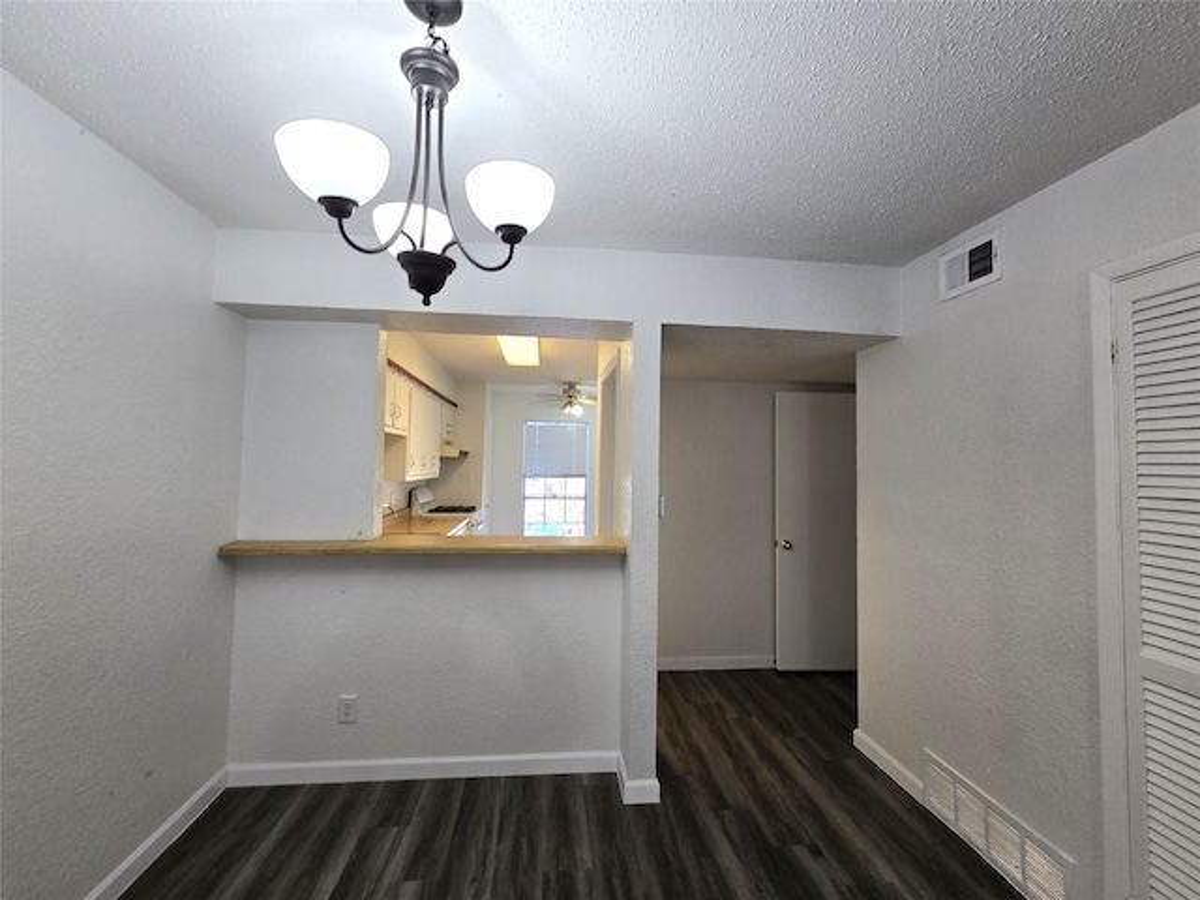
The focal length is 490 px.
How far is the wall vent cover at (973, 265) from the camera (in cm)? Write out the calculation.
Edge pixels: (996, 231), (940, 299)
True size ≈ 34.3 cm
Size in pixels = √((996 - 940)² + (299 - 231)²) = 88 px
Depth = focal length × true size / size in pixels = 490 × 34.3 / 88 = 191.0 cm
